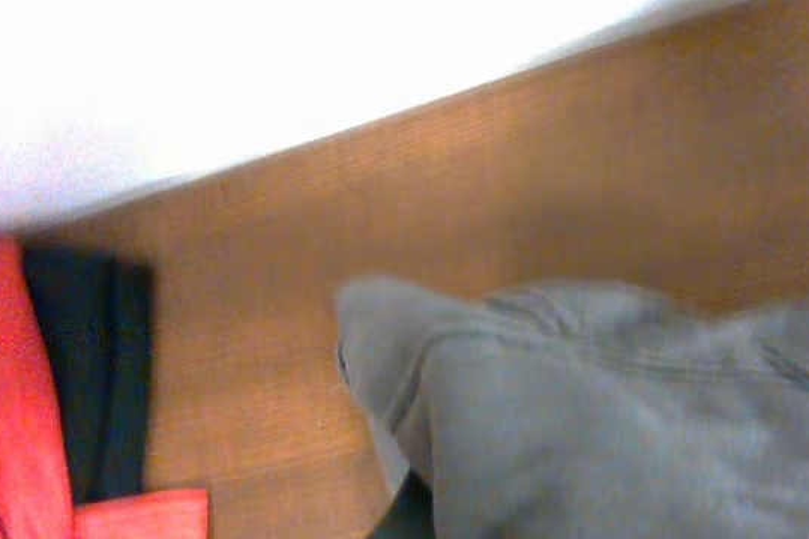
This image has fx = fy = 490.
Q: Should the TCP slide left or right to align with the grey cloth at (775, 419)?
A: Right
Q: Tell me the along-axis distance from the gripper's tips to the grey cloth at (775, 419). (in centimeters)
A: Approx. 7.1cm
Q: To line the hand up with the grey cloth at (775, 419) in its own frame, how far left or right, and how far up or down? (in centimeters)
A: Right: 11.8cm / down: 6.1cm
